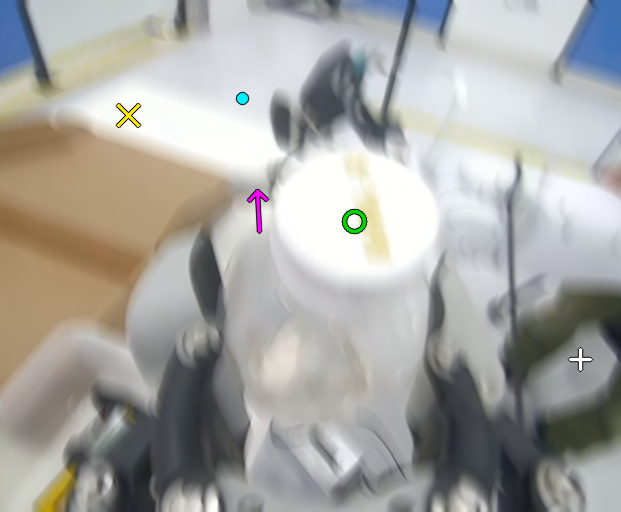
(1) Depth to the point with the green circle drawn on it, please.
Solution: Approx. 77 millimeters.
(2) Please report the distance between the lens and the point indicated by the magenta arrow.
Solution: Approx. 361 millimeters.
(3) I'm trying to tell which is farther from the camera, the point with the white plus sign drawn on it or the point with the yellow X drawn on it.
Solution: The point with the white plus sign drawn on it.
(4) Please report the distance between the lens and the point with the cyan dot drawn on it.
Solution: Approx. 2679 millimeters.
